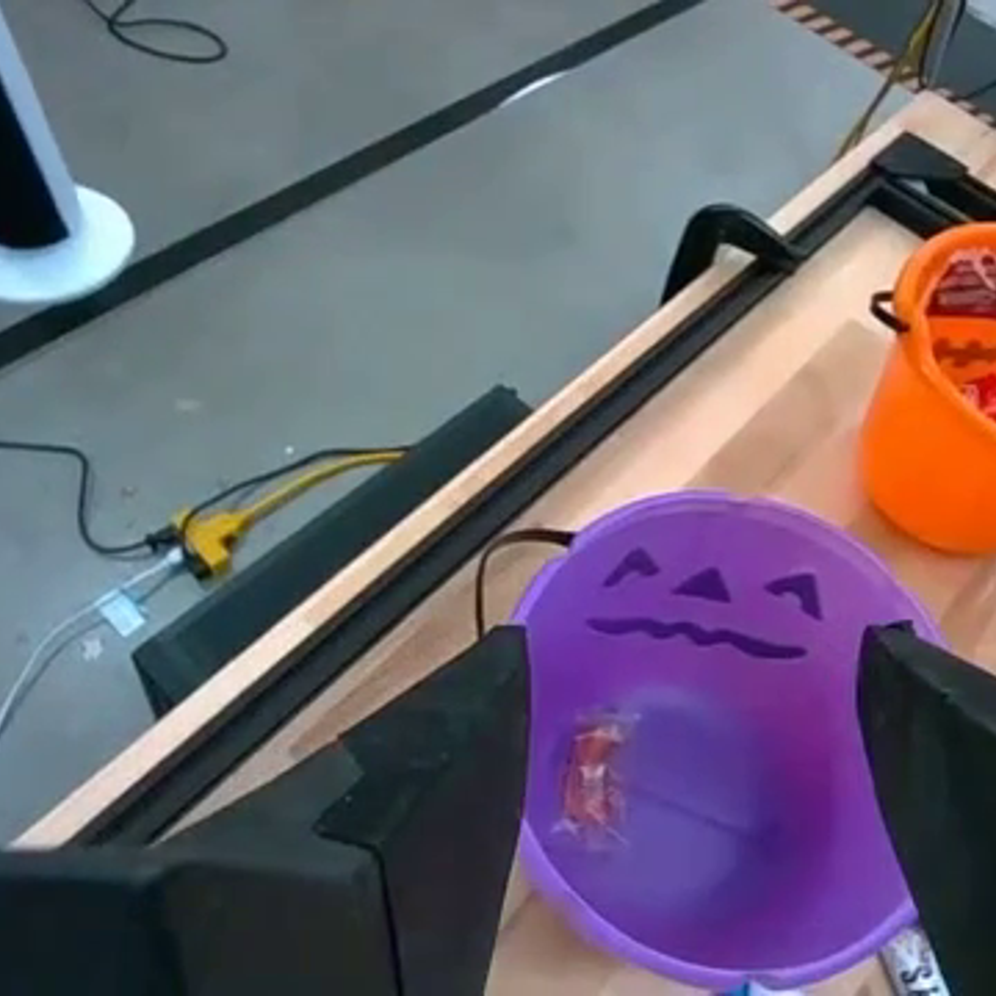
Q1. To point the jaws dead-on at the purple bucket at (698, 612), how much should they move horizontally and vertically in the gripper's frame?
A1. right 27 millimetres, down 136 millimetres

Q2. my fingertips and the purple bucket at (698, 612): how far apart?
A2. 317 millimetres

